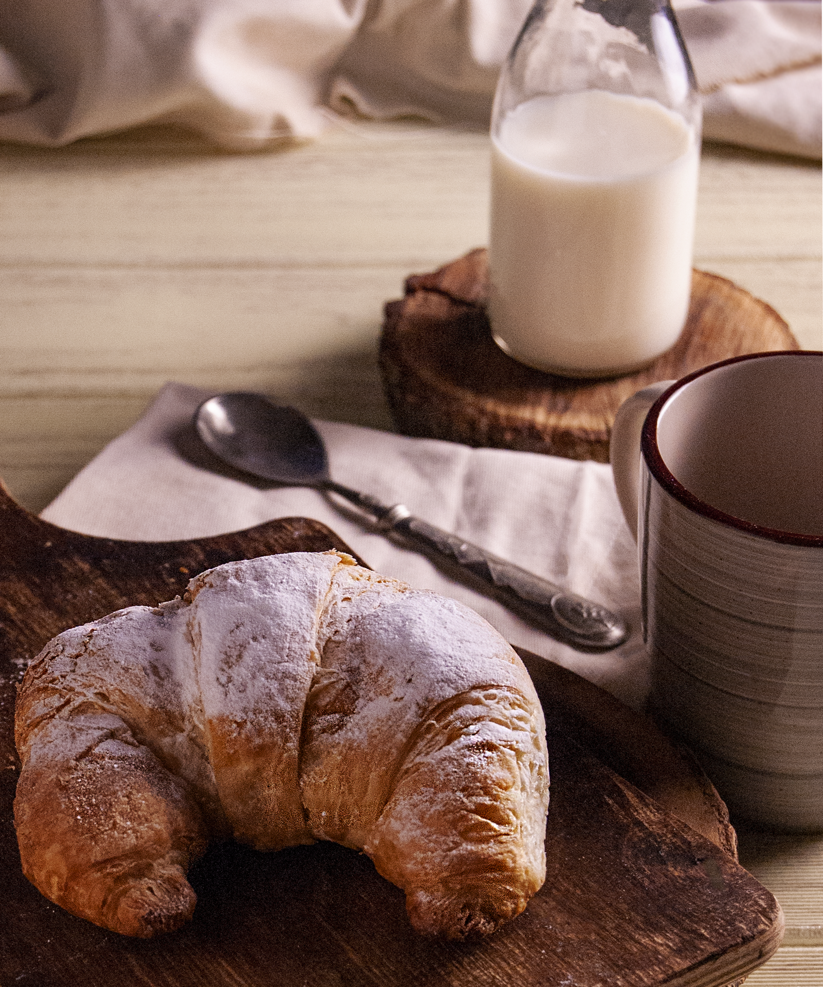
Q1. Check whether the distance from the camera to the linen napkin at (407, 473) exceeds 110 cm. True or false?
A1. false

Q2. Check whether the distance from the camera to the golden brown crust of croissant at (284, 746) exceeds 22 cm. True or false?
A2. true

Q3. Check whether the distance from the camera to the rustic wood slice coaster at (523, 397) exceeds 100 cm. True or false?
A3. false

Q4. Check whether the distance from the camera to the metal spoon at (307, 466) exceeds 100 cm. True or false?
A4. false

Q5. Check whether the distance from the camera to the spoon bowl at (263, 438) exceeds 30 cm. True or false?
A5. true

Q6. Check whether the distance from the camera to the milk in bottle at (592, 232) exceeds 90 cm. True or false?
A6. false

